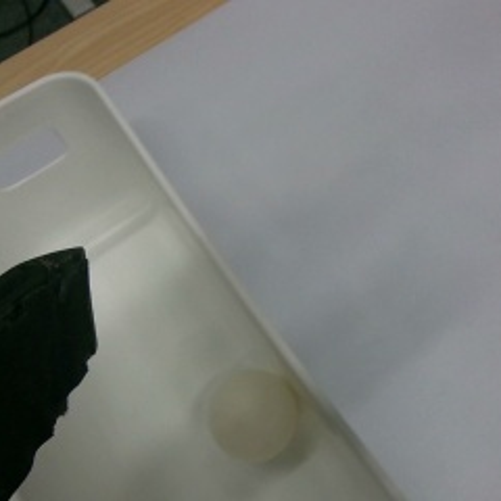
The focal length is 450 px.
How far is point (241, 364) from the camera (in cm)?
23.7
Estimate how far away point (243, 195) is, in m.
0.278
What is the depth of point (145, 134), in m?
0.304
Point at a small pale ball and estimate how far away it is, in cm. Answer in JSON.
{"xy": [249, 414], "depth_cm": 20.7}
